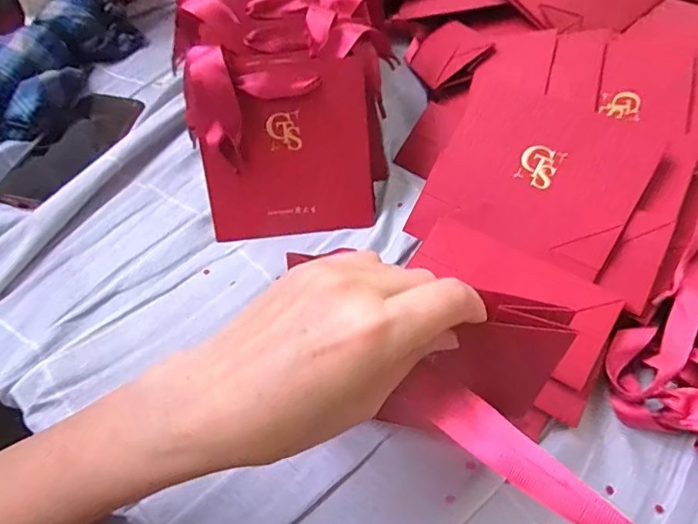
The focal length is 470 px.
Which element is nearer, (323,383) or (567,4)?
(323,383)

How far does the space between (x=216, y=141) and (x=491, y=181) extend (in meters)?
0.22

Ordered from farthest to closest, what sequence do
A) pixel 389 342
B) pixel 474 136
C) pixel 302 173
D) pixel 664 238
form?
pixel 302 173 > pixel 474 136 > pixel 664 238 > pixel 389 342

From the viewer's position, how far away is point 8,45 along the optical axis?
0.49m

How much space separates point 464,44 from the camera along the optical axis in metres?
0.51

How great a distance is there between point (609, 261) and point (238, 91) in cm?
30.1

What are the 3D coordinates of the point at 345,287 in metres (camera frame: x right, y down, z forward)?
(-0.001, 0.009, 0.169)

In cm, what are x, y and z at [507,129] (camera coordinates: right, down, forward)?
(12.2, -10.1, 36.9)

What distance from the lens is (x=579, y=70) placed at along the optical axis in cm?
43.2

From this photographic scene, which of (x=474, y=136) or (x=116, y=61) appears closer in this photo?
(x=474, y=136)

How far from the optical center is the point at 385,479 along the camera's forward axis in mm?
298

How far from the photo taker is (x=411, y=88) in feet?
1.77

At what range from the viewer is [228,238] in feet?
1.36

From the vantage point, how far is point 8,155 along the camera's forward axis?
46.4 cm

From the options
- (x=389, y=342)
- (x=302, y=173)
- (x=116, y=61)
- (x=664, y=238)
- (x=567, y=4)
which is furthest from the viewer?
(x=116, y=61)

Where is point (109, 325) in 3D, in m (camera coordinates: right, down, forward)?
(-0.187, 0.050, 0.367)

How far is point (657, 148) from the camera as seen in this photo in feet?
1.10

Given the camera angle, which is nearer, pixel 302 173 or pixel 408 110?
pixel 302 173

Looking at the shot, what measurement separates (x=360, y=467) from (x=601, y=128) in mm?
298

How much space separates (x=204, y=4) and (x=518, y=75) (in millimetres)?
284

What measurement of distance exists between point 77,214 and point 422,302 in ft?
1.24

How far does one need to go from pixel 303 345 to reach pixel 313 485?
173 millimetres

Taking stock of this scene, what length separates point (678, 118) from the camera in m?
0.40
